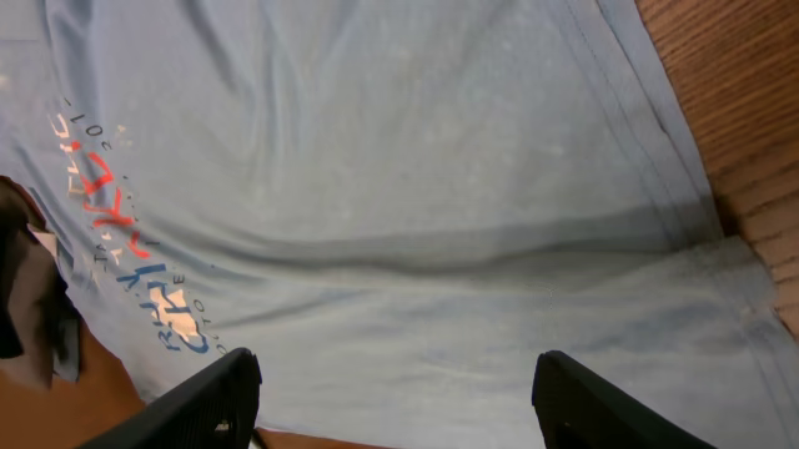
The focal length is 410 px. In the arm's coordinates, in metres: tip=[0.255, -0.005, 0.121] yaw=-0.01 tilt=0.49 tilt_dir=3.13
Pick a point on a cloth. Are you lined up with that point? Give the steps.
Cloth: at (370, 188)
Spot straight below the gripper: (521, 196)
Error right in the picture ≈ -0.089 m
Error up in the picture ≈ -0.012 m
Picture right, in the arm's axes = (cos(yaw), sin(yaw)) = (cos(-0.01), sin(-0.01)) = (1.000, -0.010)
Picture up, in the arm's axes = (-sin(yaw), cos(yaw)) = (0.010, 1.000)
Move = error right × picture right + error up × picture up = -0.089 × (1.000, -0.010) + (-0.012) × (0.010, 1.000) = (-0.089, -0.011) m
Target = tip + move = (0.255, -0.005) + (-0.089, -0.011) = (0.166, -0.016) m
Distance to move = √((-0.089)² + (-0.011)²) = 0.090 m
Lined up (within 0.02 m)? 0.090 ≥ 0.02, so no
